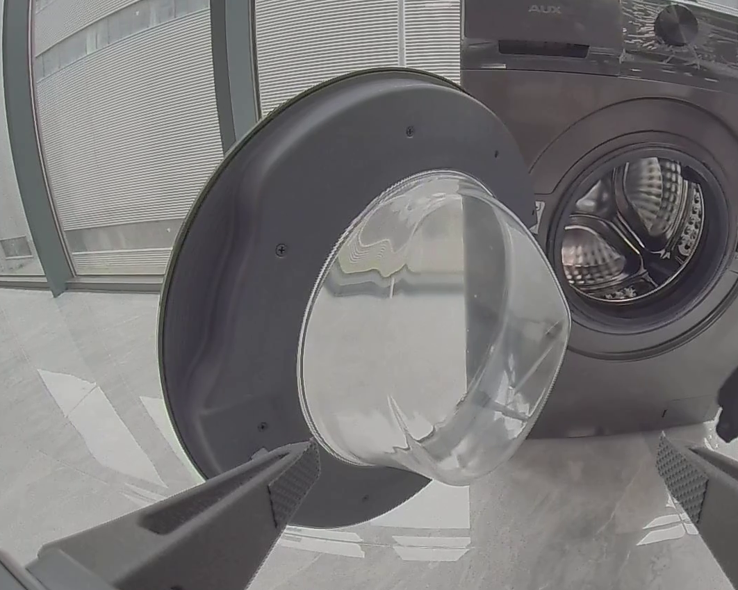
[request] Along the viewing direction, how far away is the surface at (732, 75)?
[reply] Roughly 27.0 cm.
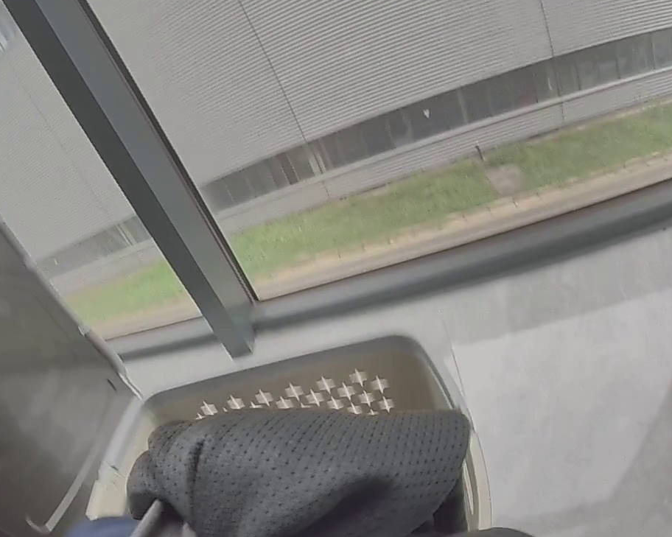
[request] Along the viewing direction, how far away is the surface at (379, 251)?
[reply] Roughly 99.3 cm.
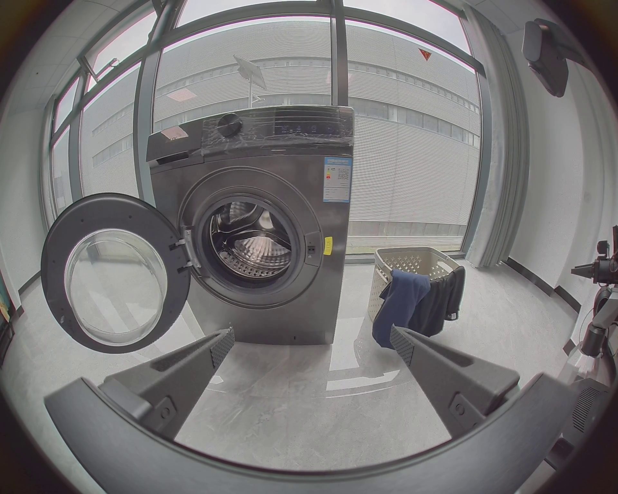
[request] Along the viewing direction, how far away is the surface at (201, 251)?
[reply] Roughly 47.0 cm.
